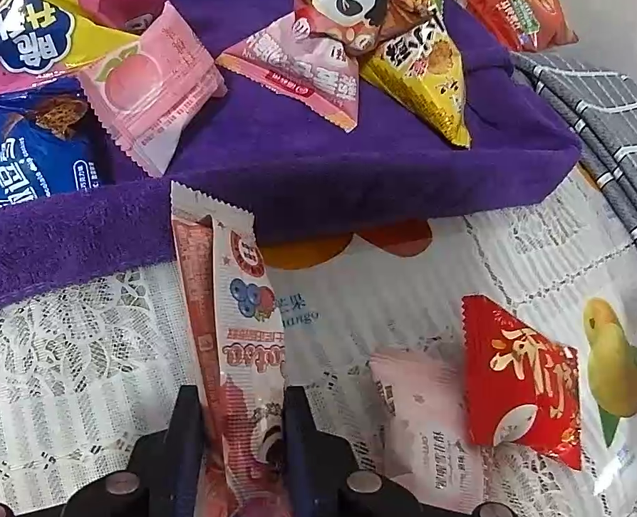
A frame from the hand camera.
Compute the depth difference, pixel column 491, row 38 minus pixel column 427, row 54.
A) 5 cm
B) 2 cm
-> A)
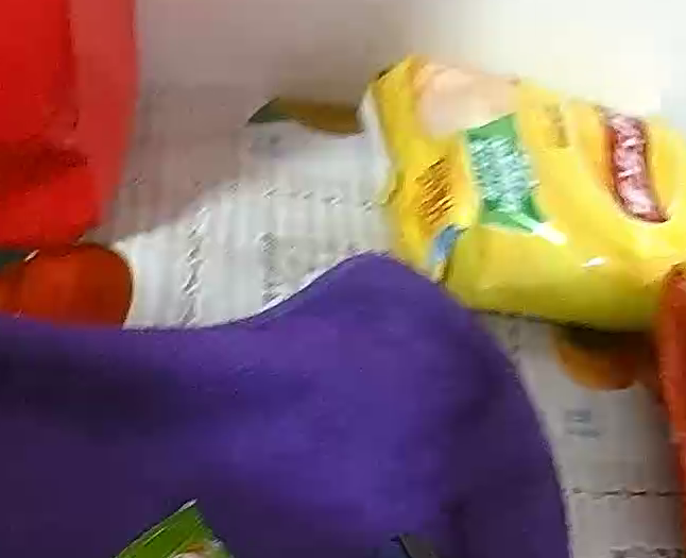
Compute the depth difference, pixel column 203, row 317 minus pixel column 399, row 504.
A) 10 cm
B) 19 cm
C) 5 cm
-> C)
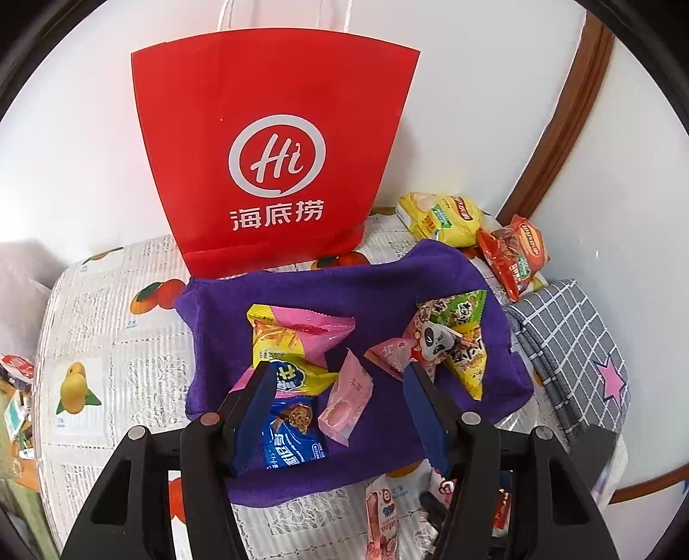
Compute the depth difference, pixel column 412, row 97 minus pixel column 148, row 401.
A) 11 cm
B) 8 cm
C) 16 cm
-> B)
